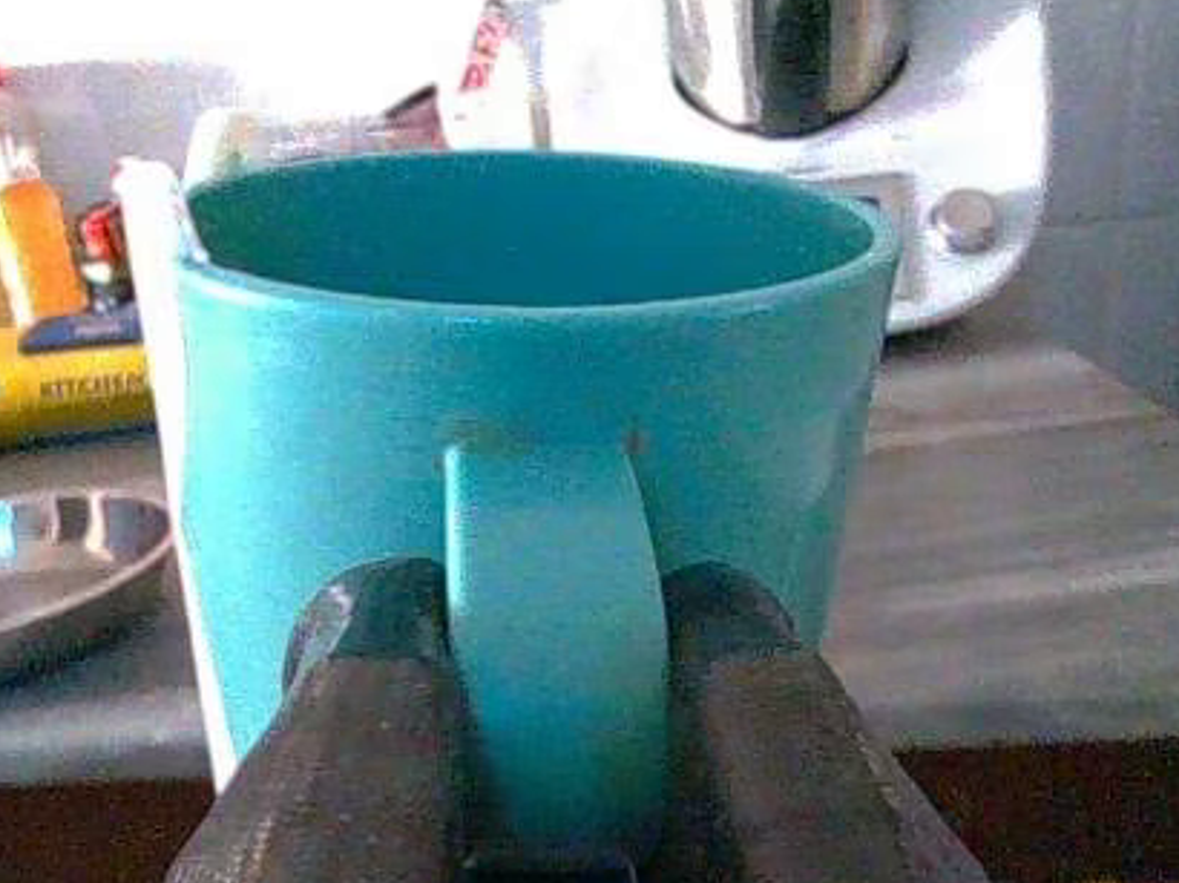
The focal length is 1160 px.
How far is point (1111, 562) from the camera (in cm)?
37.0
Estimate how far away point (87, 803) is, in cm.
37.6
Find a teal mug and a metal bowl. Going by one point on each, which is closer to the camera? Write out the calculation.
Teal mug: pixel (556, 375), depth ≈ 8.8 cm
Metal bowl: pixel (1, 591), depth ≈ 46.8 cm
Depths: 8.8 < 46.8
Closer: teal mug
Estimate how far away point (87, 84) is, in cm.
94.7
